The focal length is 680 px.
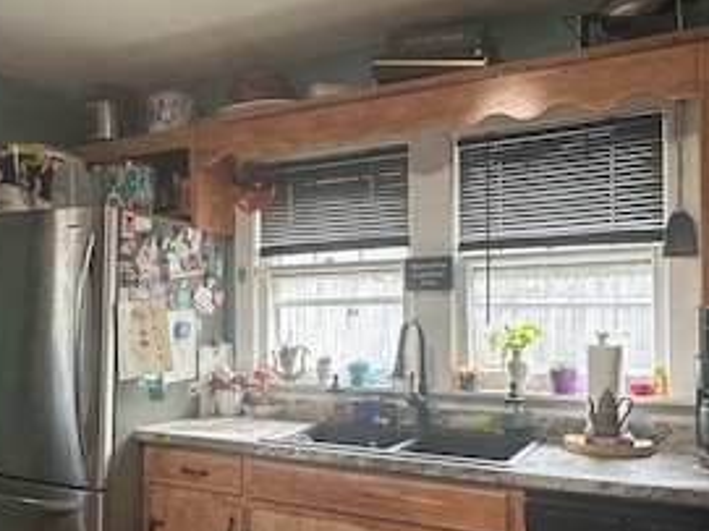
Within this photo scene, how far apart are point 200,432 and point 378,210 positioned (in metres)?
1.20

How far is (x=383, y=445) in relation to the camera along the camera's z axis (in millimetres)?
2606

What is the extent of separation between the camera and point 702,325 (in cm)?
245

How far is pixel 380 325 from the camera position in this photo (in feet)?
9.75

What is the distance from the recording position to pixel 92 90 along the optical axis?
332cm

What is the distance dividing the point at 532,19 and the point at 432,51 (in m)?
0.41

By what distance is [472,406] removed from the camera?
271cm

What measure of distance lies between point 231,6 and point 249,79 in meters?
0.38

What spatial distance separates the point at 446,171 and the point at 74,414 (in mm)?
1741

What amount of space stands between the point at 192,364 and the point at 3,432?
81 cm

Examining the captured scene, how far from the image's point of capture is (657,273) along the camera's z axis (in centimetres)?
258

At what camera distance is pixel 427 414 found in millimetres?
2716

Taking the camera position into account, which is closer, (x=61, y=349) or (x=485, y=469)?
(x=485, y=469)

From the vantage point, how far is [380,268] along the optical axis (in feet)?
9.79

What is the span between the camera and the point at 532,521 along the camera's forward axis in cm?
197

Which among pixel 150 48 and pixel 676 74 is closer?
pixel 676 74

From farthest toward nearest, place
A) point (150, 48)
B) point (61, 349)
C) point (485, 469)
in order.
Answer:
point (150, 48), point (61, 349), point (485, 469)

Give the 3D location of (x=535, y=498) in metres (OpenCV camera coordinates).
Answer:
(0.49, 0.66, 1.97)

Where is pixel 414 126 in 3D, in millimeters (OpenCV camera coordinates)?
(189, -484, 2535)

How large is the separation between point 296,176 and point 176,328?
2.94 feet

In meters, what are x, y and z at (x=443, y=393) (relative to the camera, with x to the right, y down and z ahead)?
(0.33, 0.52, 2.75)

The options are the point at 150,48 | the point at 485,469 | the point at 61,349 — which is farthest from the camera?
the point at 150,48
